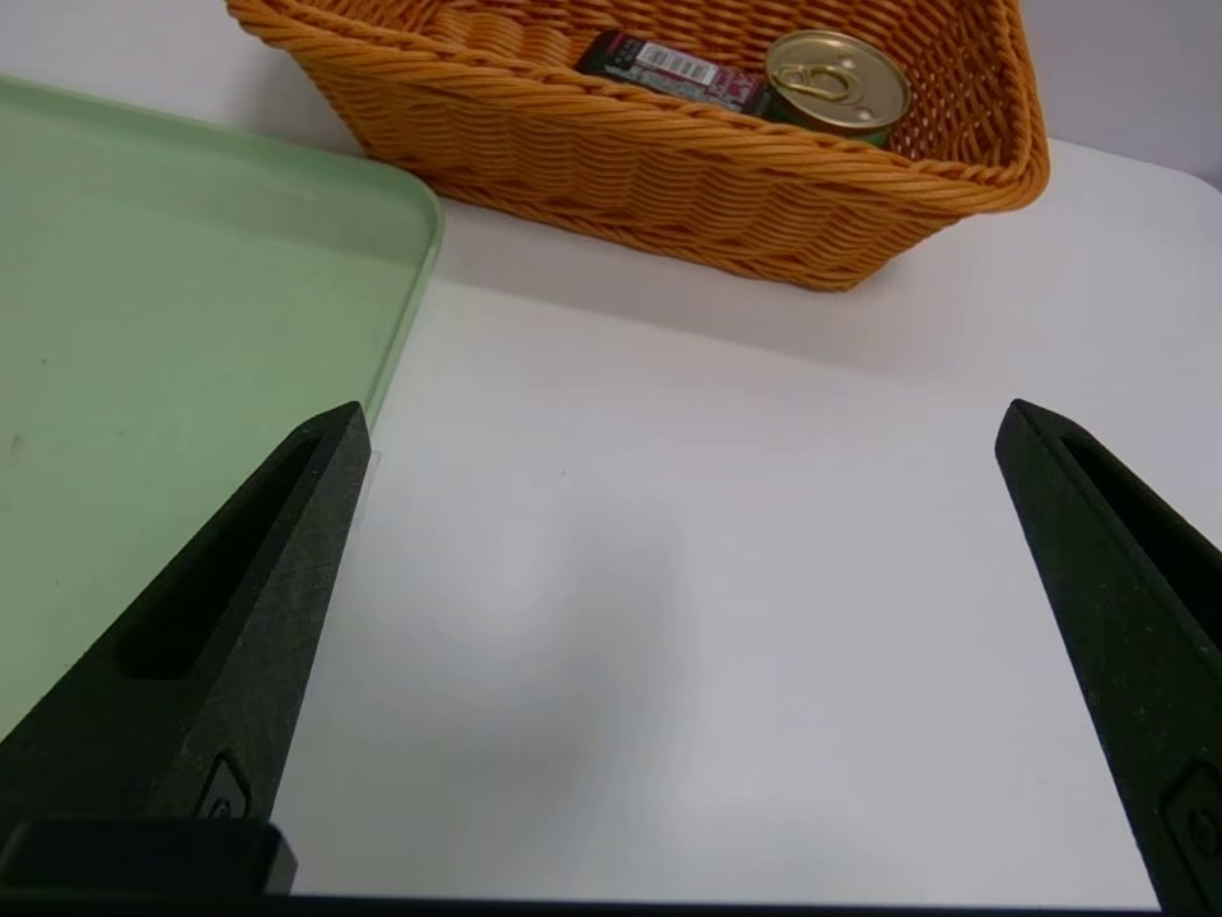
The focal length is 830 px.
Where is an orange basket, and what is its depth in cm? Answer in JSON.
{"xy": [723, 189], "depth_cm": 30.3}
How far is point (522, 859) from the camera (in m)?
0.225
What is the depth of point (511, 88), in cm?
26.6
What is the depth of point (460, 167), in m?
0.336
